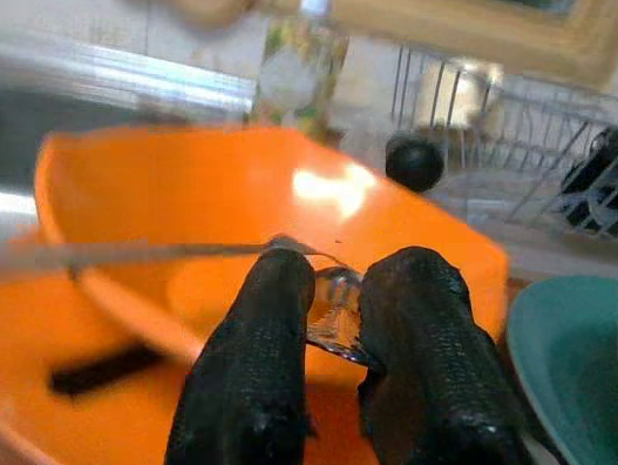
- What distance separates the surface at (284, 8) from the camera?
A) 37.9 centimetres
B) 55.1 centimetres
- B) 55.1 centimetres
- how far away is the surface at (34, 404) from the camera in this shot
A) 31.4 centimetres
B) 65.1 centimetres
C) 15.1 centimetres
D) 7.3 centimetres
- C) 15.1 centimetres
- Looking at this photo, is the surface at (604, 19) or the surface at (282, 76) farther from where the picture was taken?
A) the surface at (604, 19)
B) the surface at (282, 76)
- A) the surface at (604, 19)
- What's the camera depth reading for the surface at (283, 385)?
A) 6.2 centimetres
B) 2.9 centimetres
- A) 6.2 centimetres
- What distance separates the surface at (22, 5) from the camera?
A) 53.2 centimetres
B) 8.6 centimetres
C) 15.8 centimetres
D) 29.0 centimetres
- A) 53.2 centimetres
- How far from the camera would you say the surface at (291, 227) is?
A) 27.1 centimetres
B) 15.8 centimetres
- A) 27.1 centimetres
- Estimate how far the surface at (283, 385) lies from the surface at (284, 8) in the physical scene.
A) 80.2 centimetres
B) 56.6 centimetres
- B) 56.6 centimetres
